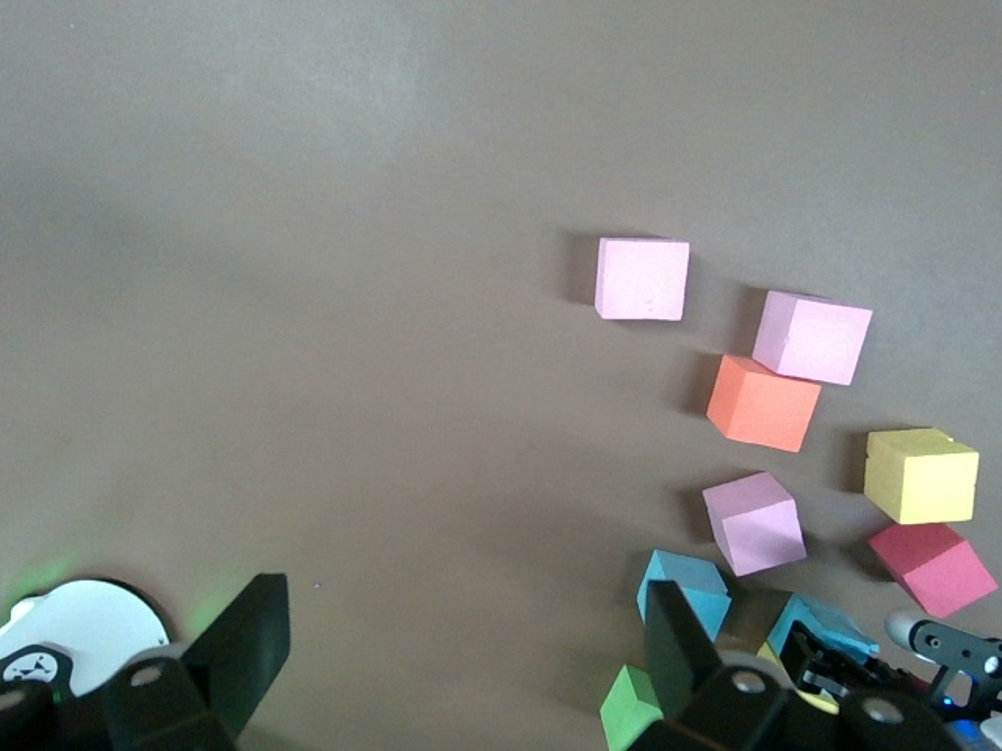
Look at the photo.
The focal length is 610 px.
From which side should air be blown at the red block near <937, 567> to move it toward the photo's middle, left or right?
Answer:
right
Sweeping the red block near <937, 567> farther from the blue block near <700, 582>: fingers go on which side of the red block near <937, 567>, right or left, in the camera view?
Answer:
left
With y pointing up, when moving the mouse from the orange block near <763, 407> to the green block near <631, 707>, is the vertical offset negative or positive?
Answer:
negative
